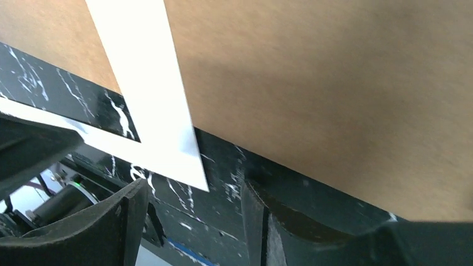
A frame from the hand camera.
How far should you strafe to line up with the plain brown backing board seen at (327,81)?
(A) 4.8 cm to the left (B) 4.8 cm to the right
B
